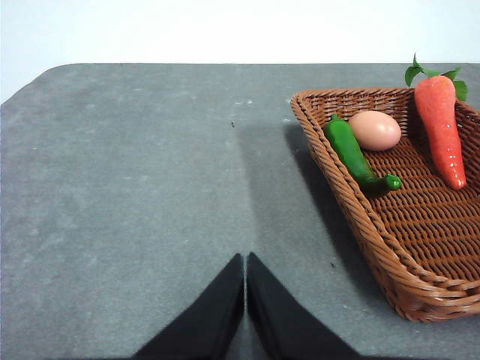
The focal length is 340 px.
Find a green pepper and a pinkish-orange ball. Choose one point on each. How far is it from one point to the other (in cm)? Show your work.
Green pepper: pixel (352, 150), depth ≈ 33.9 cm
Pinkish-orange ball: pixel (375, 129), depth ≈ 36.7 cm
Offset across the image ≈ 4.1 cm
Depth offset = 36.7 − 33.9 = 2.8 cm
Total distance = √(offset across the image² + depth offset²) = √(4.1² + 2.8²) = 5.0 cm
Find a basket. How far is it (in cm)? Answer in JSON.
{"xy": [375, 225], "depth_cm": 21.6}
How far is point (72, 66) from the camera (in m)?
0.659
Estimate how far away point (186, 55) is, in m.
0.682
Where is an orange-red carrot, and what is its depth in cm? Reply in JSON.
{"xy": [442, 127], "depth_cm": 35.6}
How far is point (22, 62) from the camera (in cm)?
65.4
